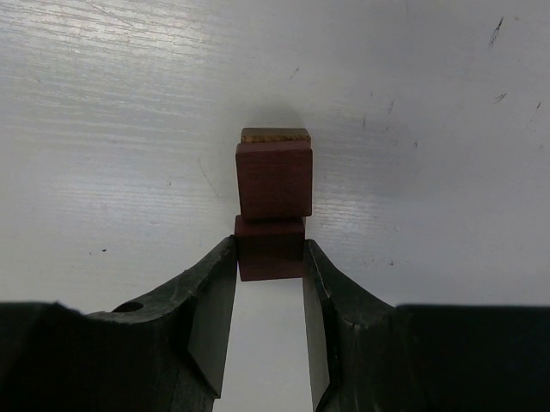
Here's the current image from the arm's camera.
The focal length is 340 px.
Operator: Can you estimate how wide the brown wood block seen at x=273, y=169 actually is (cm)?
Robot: 2.9
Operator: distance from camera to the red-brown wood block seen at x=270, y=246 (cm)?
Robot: 14.5
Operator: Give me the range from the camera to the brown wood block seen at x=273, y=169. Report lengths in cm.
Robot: 13.2
